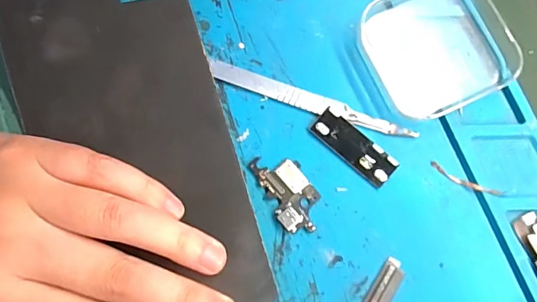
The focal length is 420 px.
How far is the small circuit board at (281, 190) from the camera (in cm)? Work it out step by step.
Edges: (255, 160), (294, 234)
Real span ~ 4.0 cm
Span in pixels = sqrt((294 - 255)**2 + (234 - 160)**2) = 84 px
Distance from the camera = focal length * real span / span in pixels = 420 * 4.0 / 84 = 20.0 cm
